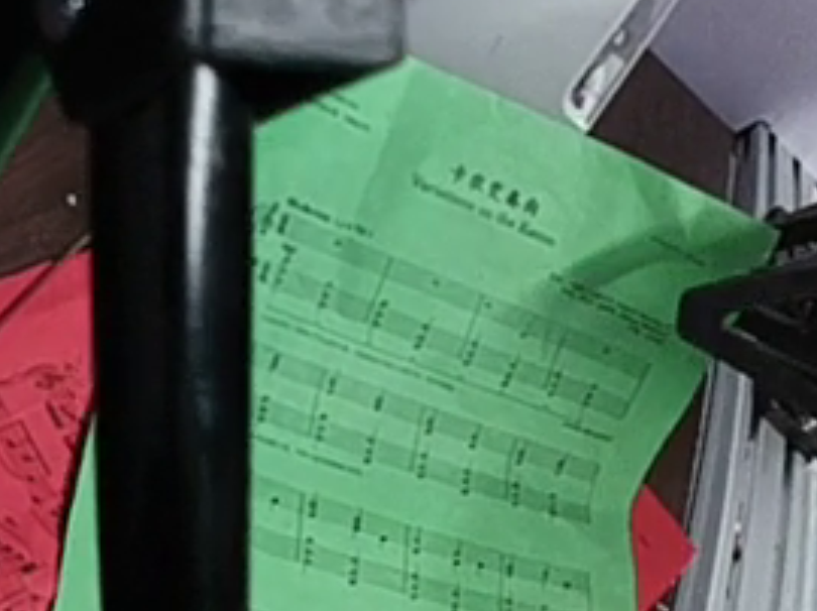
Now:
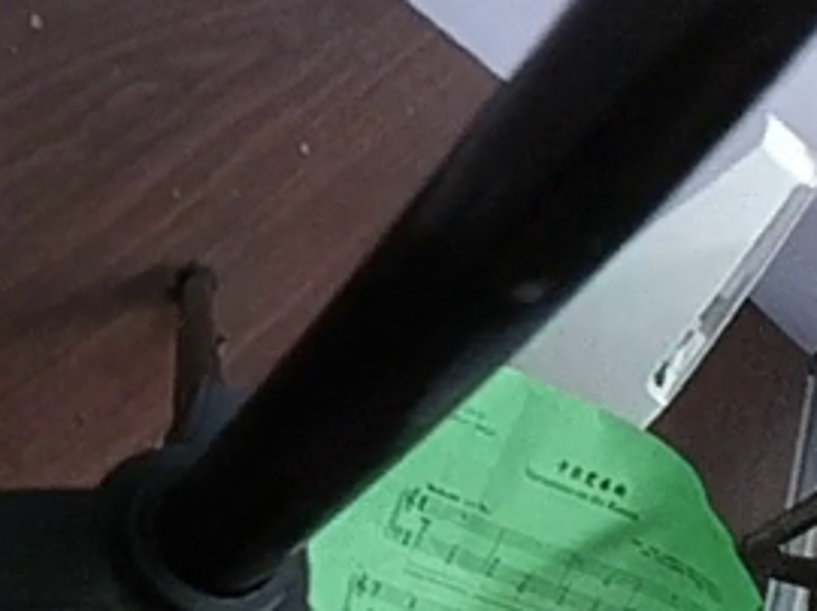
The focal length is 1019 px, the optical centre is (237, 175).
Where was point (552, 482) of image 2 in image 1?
[447, 194]
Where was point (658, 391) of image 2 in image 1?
[576, 113]
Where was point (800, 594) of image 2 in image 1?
[743, 383]
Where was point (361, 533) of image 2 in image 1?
hidden
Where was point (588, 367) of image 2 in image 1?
[489, 76]
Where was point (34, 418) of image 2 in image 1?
out of view
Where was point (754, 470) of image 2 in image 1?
hidden
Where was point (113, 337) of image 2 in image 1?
out of view
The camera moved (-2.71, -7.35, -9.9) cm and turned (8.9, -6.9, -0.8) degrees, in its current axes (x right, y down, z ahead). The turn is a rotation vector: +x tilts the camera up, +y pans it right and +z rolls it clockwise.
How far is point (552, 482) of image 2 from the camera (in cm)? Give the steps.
Same point in image 1: (447, 194)
Lens distortion: too large to triangulate
Depth by eye ≈ 40.6 cm
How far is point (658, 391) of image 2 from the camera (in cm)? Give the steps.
Same point in image 1: (576, 113)
Lens distortion: too large to triangulate
Depth by eye ≈ 47.7 cm
